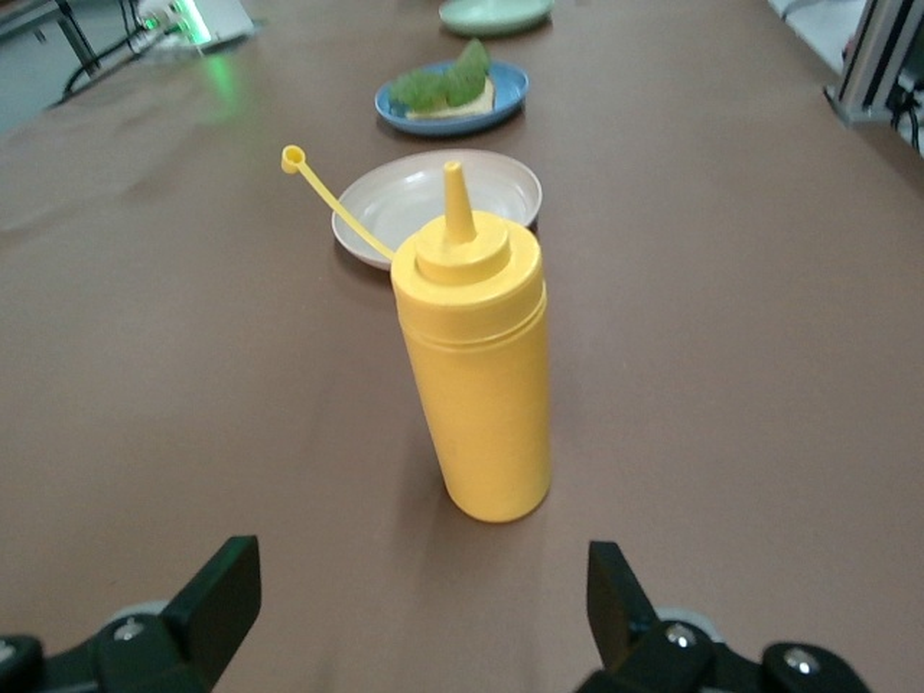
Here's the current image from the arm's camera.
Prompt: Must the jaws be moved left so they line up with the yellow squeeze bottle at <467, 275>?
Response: No

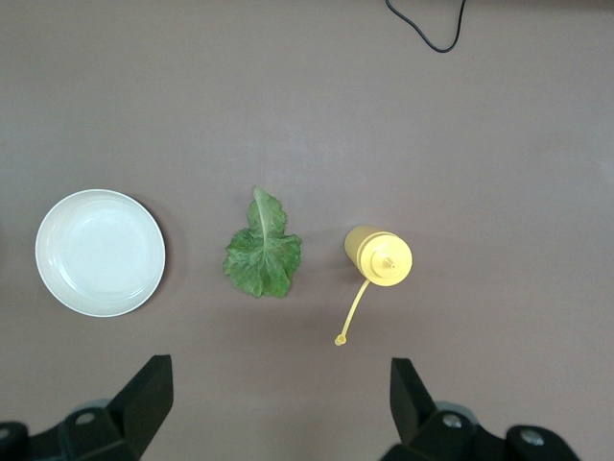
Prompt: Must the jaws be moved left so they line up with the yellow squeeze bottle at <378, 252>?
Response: No

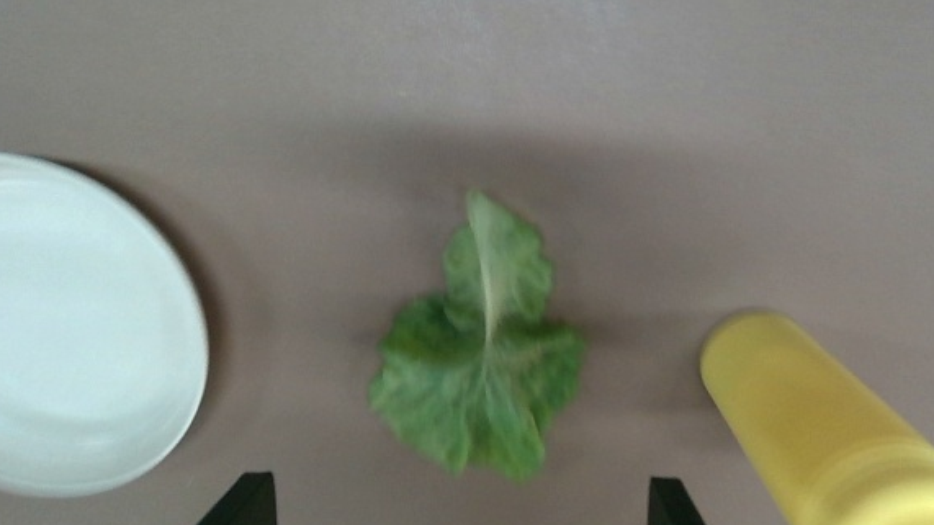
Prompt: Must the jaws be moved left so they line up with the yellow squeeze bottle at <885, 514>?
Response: No

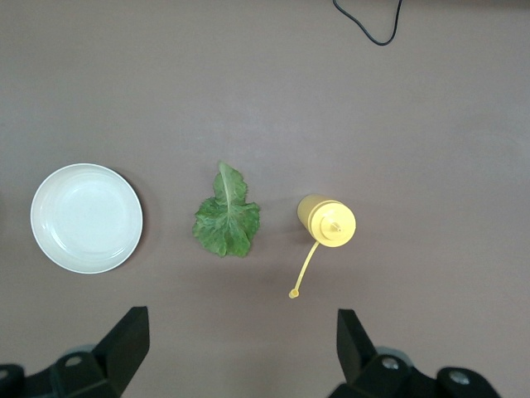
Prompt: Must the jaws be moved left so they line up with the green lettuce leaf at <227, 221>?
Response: Yes

